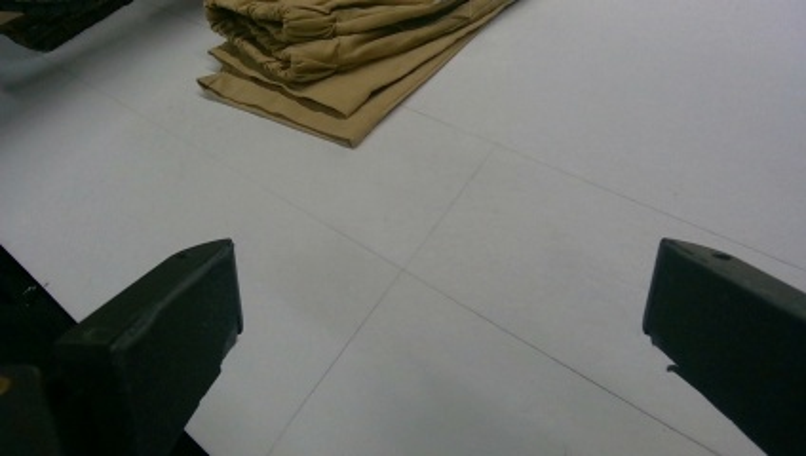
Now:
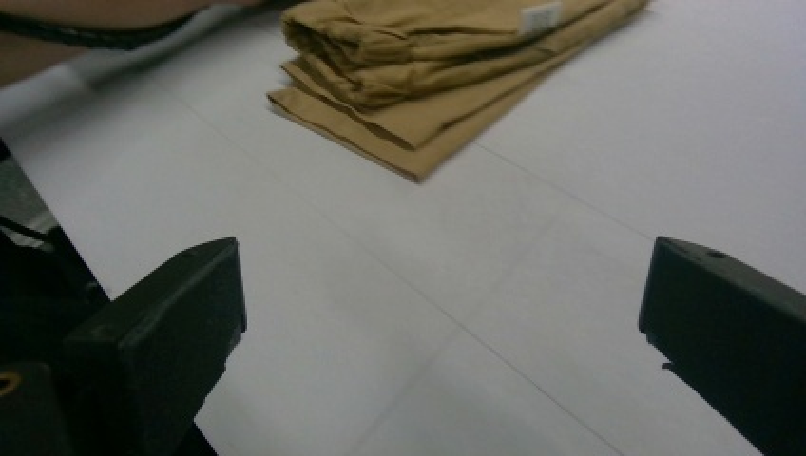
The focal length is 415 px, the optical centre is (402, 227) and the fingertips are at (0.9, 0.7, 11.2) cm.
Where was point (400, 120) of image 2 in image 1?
[330, 92]
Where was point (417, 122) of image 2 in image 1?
[347, 92]
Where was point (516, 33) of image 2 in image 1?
[431, 2]
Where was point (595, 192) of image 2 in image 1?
[518, 139]
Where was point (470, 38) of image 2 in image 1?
[390, 9]
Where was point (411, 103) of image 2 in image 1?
[340, 76]
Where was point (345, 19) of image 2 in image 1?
[266, 0]
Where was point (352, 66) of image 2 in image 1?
[279, 45]
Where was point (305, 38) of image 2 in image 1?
[229, 23]
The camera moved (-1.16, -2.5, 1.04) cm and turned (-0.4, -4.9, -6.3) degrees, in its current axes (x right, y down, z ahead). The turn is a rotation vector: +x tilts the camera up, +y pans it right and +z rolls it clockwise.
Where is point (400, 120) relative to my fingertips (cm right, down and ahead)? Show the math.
In image 1: (330, 92)
Lens distortion: small
Without the rotation = (330, 92) rotated by (0.4, 4.9, 6.3) degrees = (381, 85)
Parallax in y = 85 - 120 = -35 px
Pixels from centre = 85 - 227 = -142 px
Depth = (focal length * move down - pixels from centre * move ahead) / parallax = (415 * (-2.5) - (-142) * 1.04) / (-35) = (-1037.5 - (-147.68)) / (-35) = -889.82 / (-35) = 25.4 cm
Right of the camera = (x - centre x) * depth / focal length = (400 - 402) * 25.4 / 415 = -0.1 cm
Down from the camera = (y - centre y) * depth / focal length = (120 - 227) * 25.4 / 415 = -6.5 cm
Offset = (right, down, depth) - fingertips = (-0.1, -6.5, 25.4) - (0.9, 0.7, 11.2) = (-1.0, -7.2, 14.2) cm
Between the fingers? no
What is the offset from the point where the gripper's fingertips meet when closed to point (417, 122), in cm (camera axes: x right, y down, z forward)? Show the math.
In image 1: (347, 92)
Lens distortion: small
Without the rotation = (347, 92) rotated by (0.4, 4.9, 6.3) degrees = (398, 86)
Parallax in y = 86 - 122 = -36 px
Pixels from centre = 86 - 227 = -141 px
Depth = (focal length * move down - pixels from centre * move ahead) / parallax = (415 * (-2.5) - (-141) * 1.04) / (-36) = (-1037.5 - (-146.64)) / (-36) = -890.86 / (-36) = 24.7 cm
Right of the camera = (x - centre x) * depth / focal length = (417 - 402) * 24.7 / 415 = 0.9 cm
Down from the camera = (y - centre y) * depth / focal length = (122 - 227) * 24.7 / 415 = -6.2 cm
Offset = (right, down, depth) - fingertips = (0.9, -6.2, 24.7) - (0.9, 0.7, 11.2) = (0.0, -6.9, 13.5) cm
Between the fingers? no
